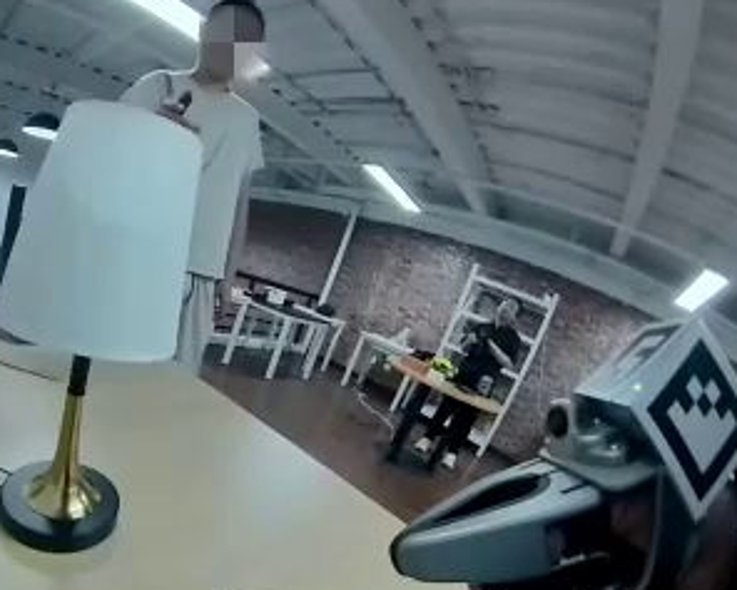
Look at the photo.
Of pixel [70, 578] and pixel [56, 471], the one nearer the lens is pixel [70, 578].
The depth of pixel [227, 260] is 1394 mm.
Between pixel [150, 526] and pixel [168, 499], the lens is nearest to pixel [150, 526].
